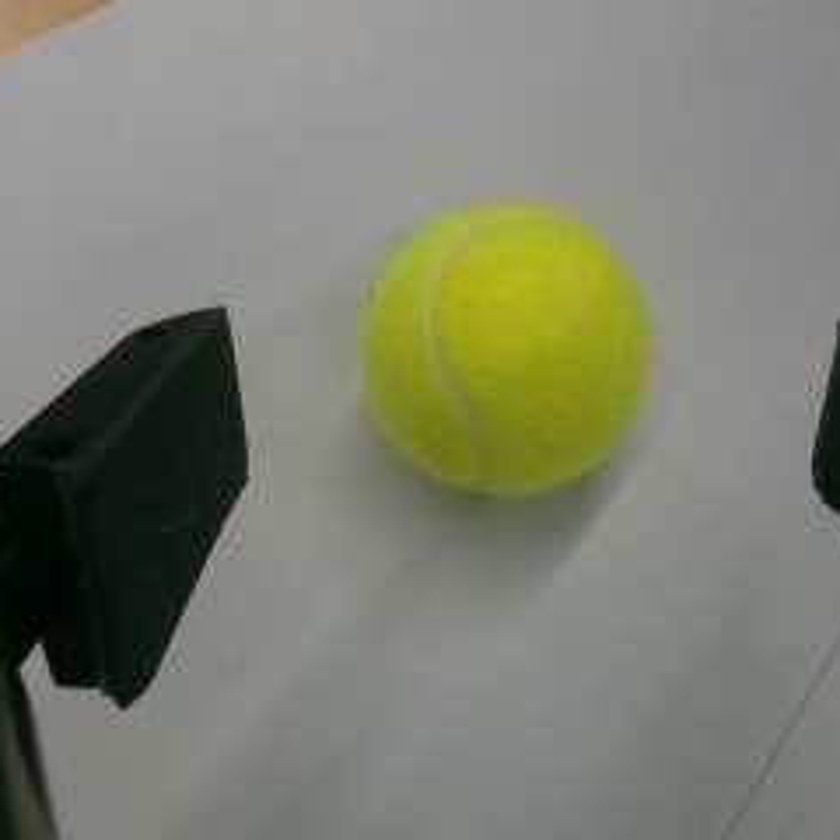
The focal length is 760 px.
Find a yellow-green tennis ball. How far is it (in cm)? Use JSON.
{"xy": [505, 316], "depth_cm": 14.7}
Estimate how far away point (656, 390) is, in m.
0.218
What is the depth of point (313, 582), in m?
0.178
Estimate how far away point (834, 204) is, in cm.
26.7
